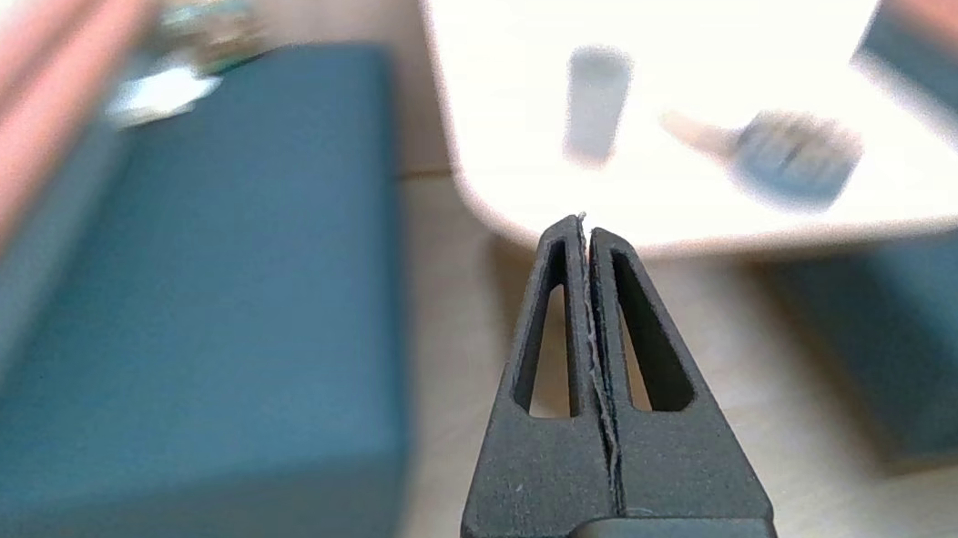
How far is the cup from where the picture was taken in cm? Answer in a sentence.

The cup lies at roughly 60.8 centimeters from the camera.

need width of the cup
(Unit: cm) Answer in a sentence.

The cup is approximately 5.7 centimeters in width.

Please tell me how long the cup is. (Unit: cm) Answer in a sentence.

Taking its longest dimension, the cup measures about 12.0 centimeters.

